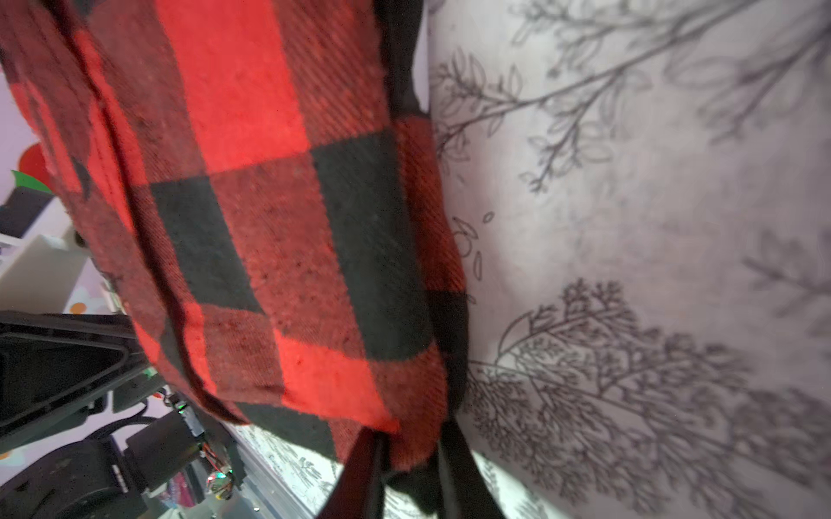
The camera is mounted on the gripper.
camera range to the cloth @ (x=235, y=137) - 2.5 in
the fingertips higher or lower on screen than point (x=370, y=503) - higher
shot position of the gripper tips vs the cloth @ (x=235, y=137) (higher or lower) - lower
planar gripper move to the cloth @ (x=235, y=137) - left: 1.5 in, up: 3.1 in
